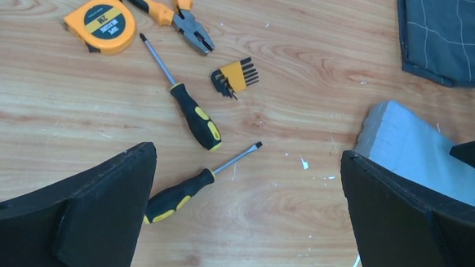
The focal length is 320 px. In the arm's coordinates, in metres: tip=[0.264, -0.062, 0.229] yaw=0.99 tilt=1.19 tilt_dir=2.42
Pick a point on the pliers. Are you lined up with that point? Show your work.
Pliers: at (182, 20)
Where the gripper would land if it went straight down: (182, 182)
Offset right in the image ≈ -0.017 m
Offset up in the image ≈ 0.184 m
Image right, in the arm's axes = (cos(yaw), sin(yaw)) = (cos(0.99), sin(0.99)) = (0.549, 0.836)
Image up, in the arm's axes = (-sin(yaw), cos(yaw)) = (-0.836, 0.549)
Move = offset right × image right + offset up × image up = -0.017 × (0.549, 0.836) + 0.184 × (-0.836, 0.549) = (-0.163, 0.087) m
Goal = tip + move = (0.264, -0.062) + (-0.163, 0.087) = (0.101, 0.025) m
Length of the move = √((-0.163)² + 0.087²) = 0.185 m
Lined up (within 0.02 m)? 0.185 ≥ 0.02, so no
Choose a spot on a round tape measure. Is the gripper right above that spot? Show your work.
Round tape measure: at (104, 24)
Where the gripper would land if it went straight down: (182, 182)
Offset right in the image ≈ -0.096 m
Offset up in the image ≈ 0.158 m
Image right, in the arm's axes = (cos(yaw), sin(yaw)) = (cos(0.99), sin(0.99)) = (0.549, 0.836)
Image up, in the arm's axes = (-sin(yaw), cos(yaw)) = (-0.836, 0.549)
Move = offset right × image right + offset up × image up = -0.096 × (0.549, 0.836) + 0.158 × (-0.836, 0.549) = (-0.185, 0.006) m
Goal = tip + move = (0.264, -0.062) + (-0.185, 0.006) = (0.079, -0.056) m
Length of the move = √((-0.185)² + 0.006²) = 0.185 m
Lined up (within 0.02 m)? 0.185 ≥ 0.02, so no
